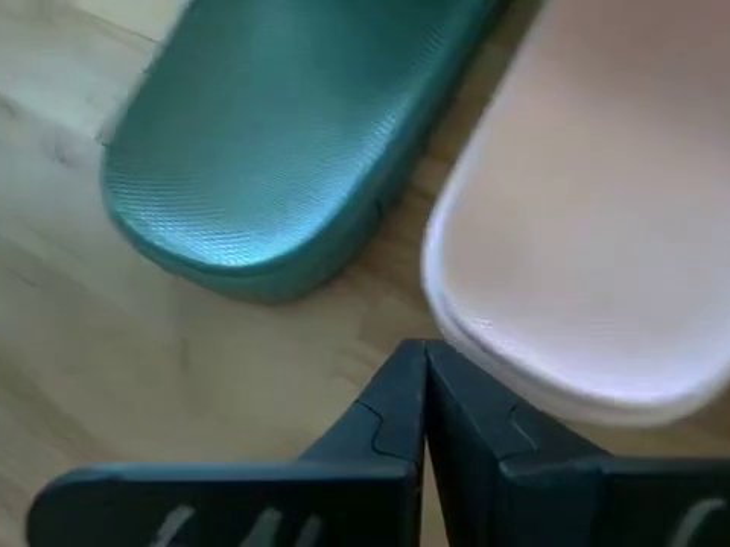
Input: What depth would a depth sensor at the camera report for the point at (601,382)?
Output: 0.130 meters.
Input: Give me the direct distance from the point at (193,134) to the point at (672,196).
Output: 0.138 meters.
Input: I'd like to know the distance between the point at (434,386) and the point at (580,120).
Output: 0.106 meters.
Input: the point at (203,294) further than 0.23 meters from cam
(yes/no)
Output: No.
